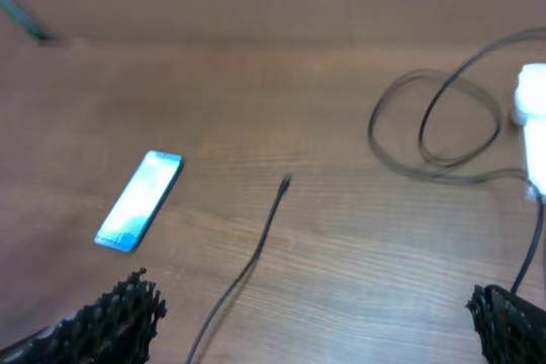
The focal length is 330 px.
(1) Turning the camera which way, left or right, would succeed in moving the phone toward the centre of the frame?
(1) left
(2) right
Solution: (1) left
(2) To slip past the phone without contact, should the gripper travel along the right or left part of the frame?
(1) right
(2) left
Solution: (1) right
